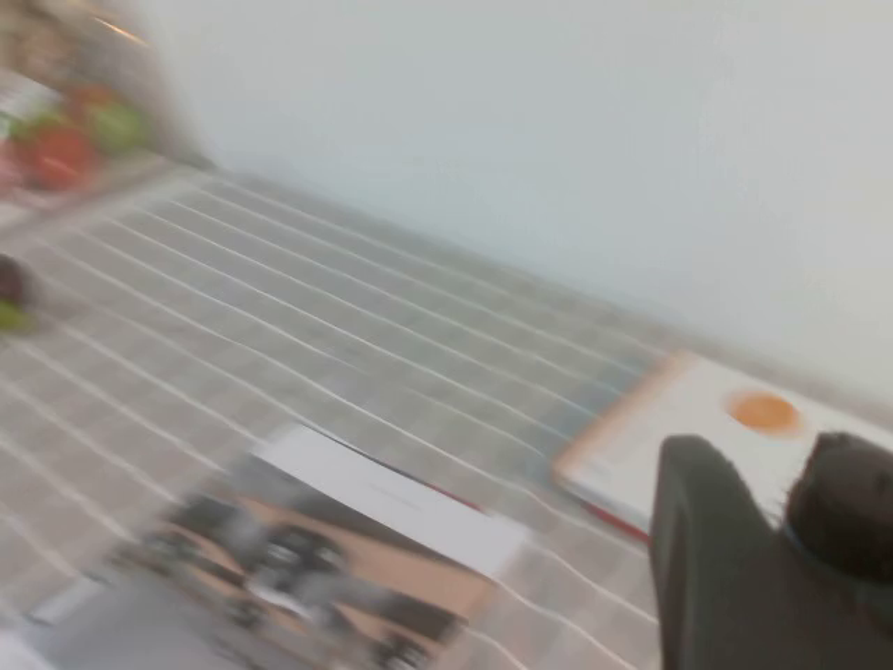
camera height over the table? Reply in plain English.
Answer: It's 405 mm up.
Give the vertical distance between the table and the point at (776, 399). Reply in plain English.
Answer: It's 33 mm up.
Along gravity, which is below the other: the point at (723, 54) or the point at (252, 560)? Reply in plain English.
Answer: The point at (252, 560) is lower.
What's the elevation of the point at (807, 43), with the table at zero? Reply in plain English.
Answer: Its height is 279 mm.
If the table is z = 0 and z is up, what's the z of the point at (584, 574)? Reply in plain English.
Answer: It's 0 mm up.
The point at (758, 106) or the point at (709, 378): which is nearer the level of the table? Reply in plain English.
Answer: The point at (709, 378) is lower.
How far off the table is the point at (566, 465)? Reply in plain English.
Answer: Its height is 28 mm.
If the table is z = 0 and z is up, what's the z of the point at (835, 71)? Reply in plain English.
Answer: It's 264 mm up.
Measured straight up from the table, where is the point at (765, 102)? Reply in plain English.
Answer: It's 233 mm up.
